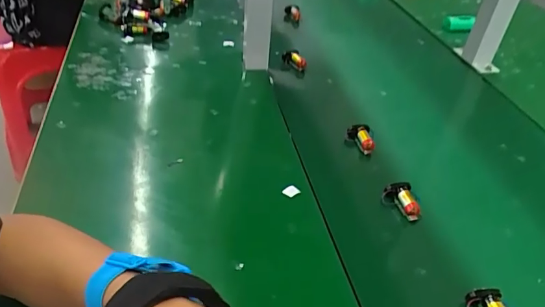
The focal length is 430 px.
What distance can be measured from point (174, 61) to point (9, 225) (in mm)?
507

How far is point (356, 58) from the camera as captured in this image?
98.3cm

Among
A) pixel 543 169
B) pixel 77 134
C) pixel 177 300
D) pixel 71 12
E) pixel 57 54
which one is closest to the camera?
pixel 177 300

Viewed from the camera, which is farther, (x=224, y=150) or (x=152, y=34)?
(x=152, y=34)

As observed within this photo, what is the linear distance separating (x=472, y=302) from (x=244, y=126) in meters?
0.355

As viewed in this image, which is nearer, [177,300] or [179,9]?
[177,300]

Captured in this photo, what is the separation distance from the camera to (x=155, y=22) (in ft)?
2.795

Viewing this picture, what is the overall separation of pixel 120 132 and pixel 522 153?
56.7 centimetres

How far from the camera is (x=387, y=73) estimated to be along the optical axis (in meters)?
0.929

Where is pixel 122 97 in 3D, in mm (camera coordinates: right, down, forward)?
(-231, -85, 648)

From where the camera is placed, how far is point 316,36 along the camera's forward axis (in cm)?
99.6

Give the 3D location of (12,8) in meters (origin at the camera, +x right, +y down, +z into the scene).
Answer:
(-0.717, -0.397, 1.162)

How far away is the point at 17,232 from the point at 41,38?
1.157 meters

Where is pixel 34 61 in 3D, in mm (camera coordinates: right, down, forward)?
(-753, -287, 1325)

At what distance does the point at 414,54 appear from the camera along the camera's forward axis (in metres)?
0.959

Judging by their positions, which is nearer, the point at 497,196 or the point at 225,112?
the point at 497,196

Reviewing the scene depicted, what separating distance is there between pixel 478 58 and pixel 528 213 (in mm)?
411

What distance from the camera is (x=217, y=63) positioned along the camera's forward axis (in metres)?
0.775

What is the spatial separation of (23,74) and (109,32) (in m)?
0.730

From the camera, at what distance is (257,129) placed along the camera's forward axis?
608mm

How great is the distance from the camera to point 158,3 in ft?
2.940

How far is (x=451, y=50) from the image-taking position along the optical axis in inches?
36.13

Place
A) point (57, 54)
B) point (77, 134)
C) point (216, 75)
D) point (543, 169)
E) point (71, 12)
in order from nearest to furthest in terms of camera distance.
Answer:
point (77, 134), point (543, 169), point (216, 75), point (71, 12), point (57, 54)
